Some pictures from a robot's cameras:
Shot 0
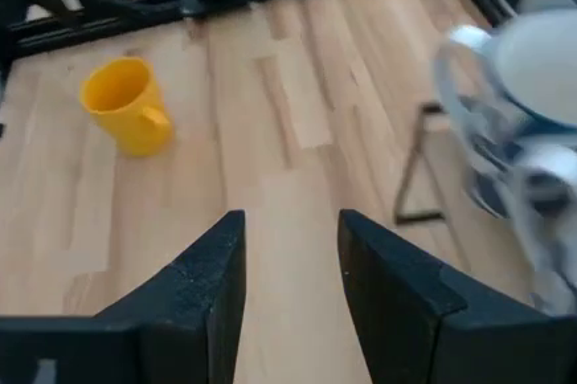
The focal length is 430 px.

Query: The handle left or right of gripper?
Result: right
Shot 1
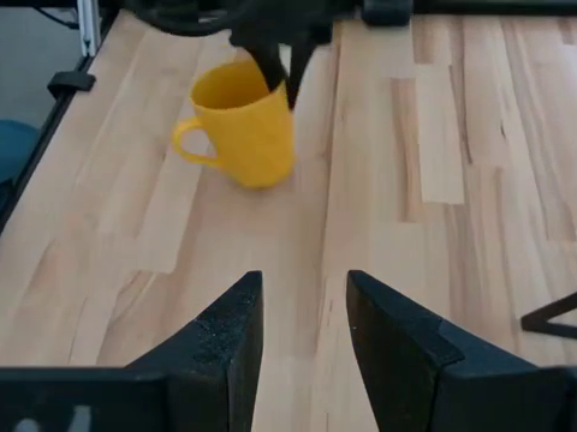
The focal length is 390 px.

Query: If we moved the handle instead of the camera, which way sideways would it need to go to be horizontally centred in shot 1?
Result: right
